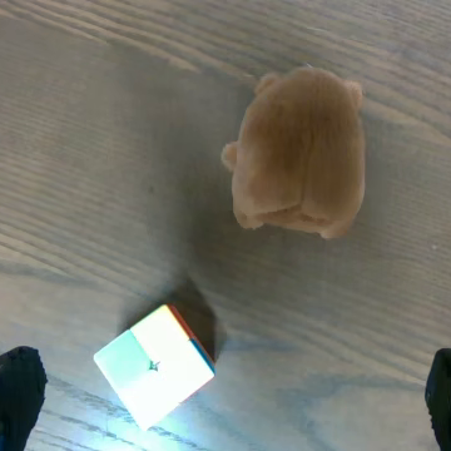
In terms of real-world dimensions, which object is larger, the small multicoloured cube at <155, 363> or the plush?
Answer: the plush
In the wrist camera image, which vertical direction is the plush from the small multicoloured cube at <155, 363>? Reply with down or up.
Answer: up
In the picture, would the plush be moved right or left to get to the small multicoloured cube at <155, 363>?
Answer: left
